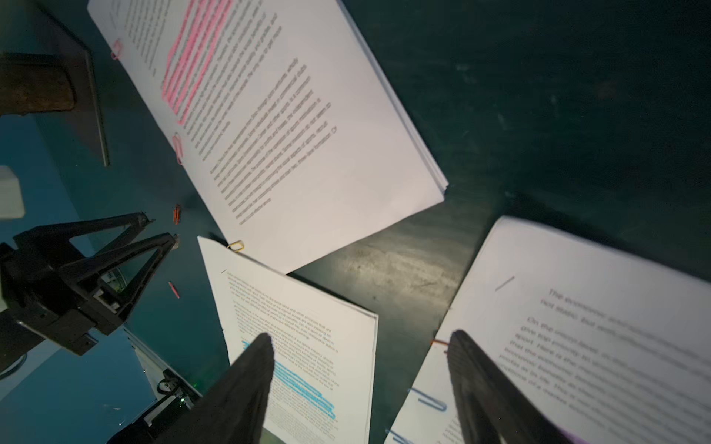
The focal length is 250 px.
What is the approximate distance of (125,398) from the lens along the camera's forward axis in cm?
72.1

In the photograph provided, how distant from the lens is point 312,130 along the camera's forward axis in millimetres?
159

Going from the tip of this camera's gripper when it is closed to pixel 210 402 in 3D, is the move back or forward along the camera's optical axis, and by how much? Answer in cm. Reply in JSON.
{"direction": "back", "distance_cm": 3.1}

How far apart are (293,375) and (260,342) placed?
240mm

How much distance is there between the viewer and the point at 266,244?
22.4 cm

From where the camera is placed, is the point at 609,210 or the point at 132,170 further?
the point at 132,170

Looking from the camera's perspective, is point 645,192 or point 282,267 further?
point 282,267

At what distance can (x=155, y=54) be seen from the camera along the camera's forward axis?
216 millimetres

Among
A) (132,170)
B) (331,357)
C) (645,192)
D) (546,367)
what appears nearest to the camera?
(645,192)

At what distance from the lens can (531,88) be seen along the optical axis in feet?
0.327

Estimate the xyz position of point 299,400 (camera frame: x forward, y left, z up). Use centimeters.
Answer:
(29.5, 6.7, -21.4)

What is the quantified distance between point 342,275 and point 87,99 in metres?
0.389

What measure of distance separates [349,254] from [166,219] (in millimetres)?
274

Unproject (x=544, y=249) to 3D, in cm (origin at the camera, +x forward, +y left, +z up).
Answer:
(11.4, -8.6, -1.8)

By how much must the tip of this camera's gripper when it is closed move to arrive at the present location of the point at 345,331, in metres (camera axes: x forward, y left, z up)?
(0.113, 0.009, -0.046)

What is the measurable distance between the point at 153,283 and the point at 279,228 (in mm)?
381

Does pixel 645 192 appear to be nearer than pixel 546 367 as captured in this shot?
Yes

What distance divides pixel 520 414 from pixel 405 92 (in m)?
0.120

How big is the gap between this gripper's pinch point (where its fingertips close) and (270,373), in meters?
0.035

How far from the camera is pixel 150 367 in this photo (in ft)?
2.231

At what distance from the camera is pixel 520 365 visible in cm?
14.0

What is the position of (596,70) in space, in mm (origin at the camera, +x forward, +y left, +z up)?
(89, -87, 46)

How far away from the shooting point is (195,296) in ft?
1.160

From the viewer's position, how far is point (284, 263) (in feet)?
0.719

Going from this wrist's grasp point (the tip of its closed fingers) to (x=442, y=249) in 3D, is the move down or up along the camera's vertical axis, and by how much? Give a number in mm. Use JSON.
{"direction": "up", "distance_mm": 28}

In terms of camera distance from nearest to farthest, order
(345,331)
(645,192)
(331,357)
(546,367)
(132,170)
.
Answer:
(645,192) → (546,367) → (345,331) → (331,357) → (132,170)

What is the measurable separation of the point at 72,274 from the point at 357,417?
0.264 meters
